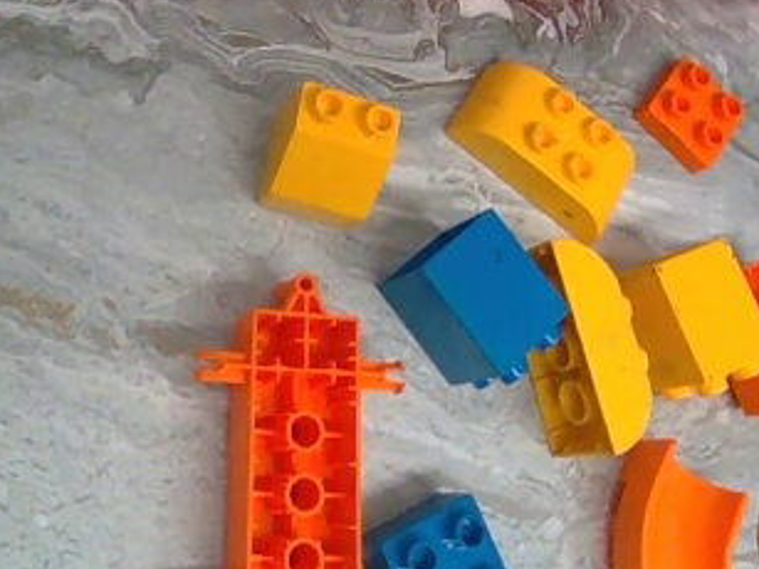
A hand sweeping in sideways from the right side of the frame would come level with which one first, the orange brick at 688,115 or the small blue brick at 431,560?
The orange brick.

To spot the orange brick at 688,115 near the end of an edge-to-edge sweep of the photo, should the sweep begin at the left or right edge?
Left.

